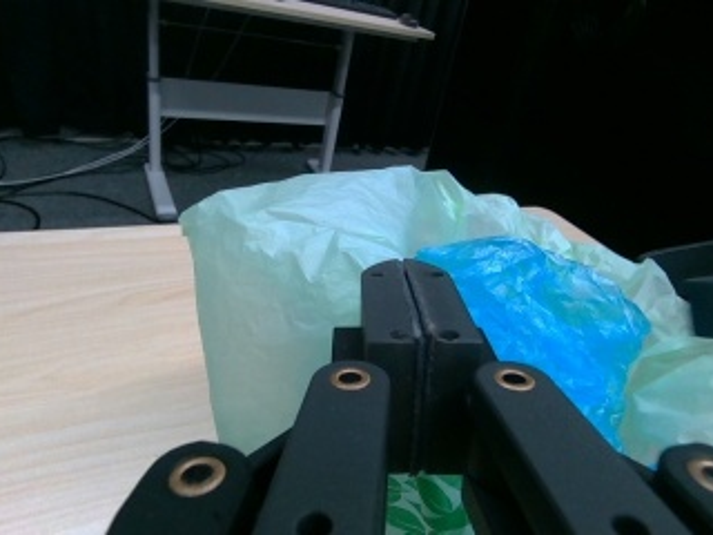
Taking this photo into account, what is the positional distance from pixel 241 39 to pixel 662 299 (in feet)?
7.335

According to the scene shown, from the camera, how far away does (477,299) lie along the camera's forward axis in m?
0.141

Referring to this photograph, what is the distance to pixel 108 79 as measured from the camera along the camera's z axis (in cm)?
207.0

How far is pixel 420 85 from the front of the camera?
2.658 meters

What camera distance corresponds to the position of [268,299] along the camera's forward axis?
14.2 cm

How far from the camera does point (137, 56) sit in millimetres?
2062

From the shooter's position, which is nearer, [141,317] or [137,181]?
[141,317]

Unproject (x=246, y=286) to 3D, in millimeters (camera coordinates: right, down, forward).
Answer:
(-34, 6, 148)

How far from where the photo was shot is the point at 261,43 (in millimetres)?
2143

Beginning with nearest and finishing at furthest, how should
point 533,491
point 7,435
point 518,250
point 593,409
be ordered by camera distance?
point 533,491 < point 593,409 < point 518,250 < point 7,435

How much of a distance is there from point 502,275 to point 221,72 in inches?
89.72

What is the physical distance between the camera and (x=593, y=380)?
12.7 cm

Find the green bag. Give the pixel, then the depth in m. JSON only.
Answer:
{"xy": [266, 277], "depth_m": 0.142}

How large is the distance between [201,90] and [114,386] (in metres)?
1.832

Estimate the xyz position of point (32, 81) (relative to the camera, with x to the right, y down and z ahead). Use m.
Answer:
(-1.330, -0.764, 1.975)

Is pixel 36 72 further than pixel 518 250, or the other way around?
pixel 36 72

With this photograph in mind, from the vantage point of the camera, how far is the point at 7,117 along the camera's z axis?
6.602 ft
